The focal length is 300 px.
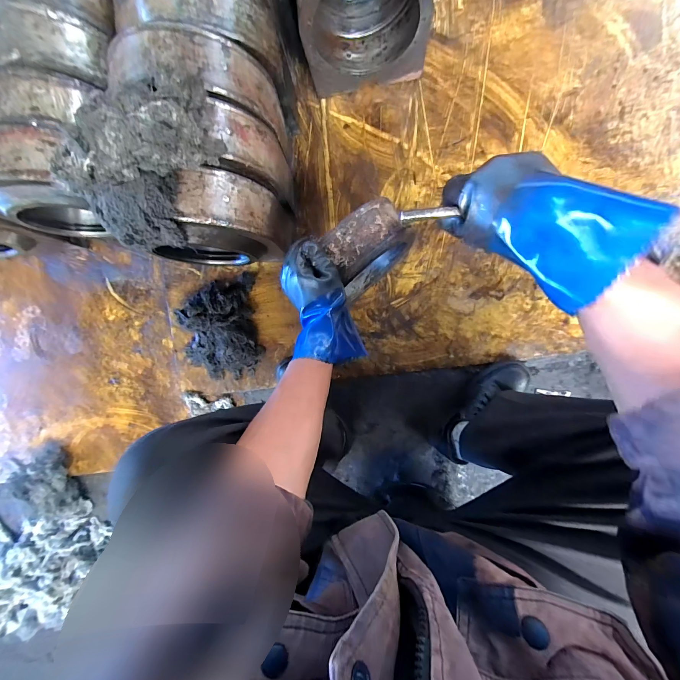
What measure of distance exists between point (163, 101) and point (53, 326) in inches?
31.15

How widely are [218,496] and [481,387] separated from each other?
23.33 inches

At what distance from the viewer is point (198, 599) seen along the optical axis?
19.3cm

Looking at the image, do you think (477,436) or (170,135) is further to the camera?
(477,436)

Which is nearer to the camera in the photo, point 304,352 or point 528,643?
point 528,643

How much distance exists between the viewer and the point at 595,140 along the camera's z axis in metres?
0.646

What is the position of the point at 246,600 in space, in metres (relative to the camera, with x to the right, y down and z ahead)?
(-0.066, 0.184, 0.209)

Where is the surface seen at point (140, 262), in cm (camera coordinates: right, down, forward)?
(-54.2, -21.1, 80.5)

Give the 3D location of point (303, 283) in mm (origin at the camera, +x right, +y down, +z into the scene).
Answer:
(-55, -84, 443)

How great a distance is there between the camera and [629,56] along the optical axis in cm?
62.7

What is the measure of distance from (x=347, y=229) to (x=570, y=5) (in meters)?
0.737

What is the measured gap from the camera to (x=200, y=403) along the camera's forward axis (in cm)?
78.2

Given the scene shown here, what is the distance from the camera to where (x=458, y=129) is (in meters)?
0.676

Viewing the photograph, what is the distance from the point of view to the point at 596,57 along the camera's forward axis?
0.632m

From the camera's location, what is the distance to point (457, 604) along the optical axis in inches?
8.92

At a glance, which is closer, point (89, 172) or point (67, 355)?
point (89, 172)

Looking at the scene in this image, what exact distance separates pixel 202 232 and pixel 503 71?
0.746 meters

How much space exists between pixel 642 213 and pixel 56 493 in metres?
1.240

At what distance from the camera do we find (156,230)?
0.444 metres

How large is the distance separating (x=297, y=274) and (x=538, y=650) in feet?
1.410

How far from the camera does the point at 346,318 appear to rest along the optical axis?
18.30 inches

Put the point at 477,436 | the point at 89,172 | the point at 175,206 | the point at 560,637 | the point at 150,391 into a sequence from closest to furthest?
1. the point at 560,637
2. the point at 89,172
3. the point at 175,206
4. the point at 477,436
5. the point at 150,391

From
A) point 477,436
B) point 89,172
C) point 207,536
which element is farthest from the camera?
point 477,436
